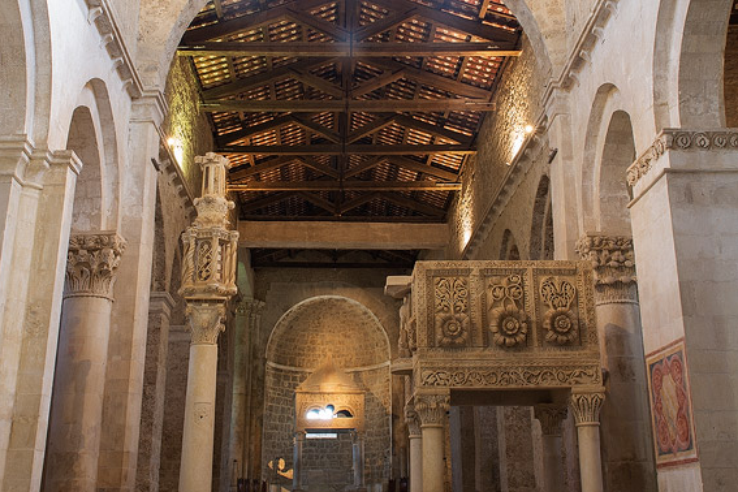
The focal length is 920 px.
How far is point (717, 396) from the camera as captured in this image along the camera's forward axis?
857cm

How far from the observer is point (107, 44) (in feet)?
39.0

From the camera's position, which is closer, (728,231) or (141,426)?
(728,231)

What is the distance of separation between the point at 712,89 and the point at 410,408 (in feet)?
16.0

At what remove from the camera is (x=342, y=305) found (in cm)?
3154

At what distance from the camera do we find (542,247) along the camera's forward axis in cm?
1623

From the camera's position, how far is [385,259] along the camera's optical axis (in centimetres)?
3085

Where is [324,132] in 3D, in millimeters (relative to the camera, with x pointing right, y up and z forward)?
(-1093, 2806, 22429)

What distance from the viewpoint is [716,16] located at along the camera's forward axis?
9158 millimetres

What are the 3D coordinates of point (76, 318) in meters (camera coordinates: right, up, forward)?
(-3.84, -0.94, 11.99)

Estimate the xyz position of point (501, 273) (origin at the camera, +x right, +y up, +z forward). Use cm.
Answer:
(145, -30, 1018)

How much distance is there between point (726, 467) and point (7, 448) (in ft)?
22.2

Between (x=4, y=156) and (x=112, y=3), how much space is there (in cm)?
371

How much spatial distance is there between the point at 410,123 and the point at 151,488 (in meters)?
11.9

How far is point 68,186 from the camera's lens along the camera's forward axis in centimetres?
993

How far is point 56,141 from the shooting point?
9885 mm

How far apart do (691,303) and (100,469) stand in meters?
7.89

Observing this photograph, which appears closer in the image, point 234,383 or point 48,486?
point 48,486

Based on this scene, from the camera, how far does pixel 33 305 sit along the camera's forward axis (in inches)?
383

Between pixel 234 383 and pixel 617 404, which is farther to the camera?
pixel 234 383

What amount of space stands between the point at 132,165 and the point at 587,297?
6.75m

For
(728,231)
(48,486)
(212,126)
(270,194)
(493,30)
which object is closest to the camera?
(728,231)

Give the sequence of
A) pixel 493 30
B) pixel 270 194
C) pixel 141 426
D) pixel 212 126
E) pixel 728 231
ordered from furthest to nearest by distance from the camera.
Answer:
pixel 270 194, pixel 212 126, pixel 493 30, pixel 141 426, pixel 728 231
